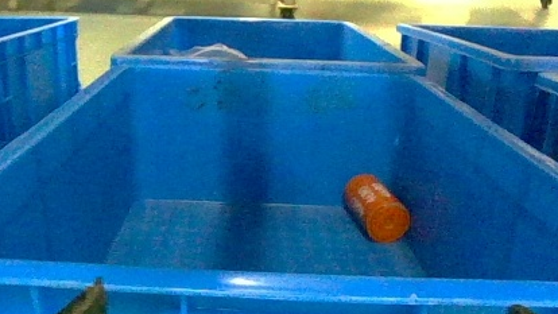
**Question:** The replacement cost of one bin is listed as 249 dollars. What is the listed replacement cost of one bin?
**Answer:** 249 dollars

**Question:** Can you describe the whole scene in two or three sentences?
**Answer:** A large blue plastic bin fills most of the view, with a single orange cylindrical container lying on its side inside it. More blue bins stand behind it and to the sides, and one at the back holds something that looks like clear plastic. The floor in the background is a pale yellowish colour.

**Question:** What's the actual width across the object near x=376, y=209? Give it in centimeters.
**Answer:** 4.5 cm

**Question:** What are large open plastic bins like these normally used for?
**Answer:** Storing or carrying items

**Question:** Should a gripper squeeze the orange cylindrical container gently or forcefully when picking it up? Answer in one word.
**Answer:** Gently

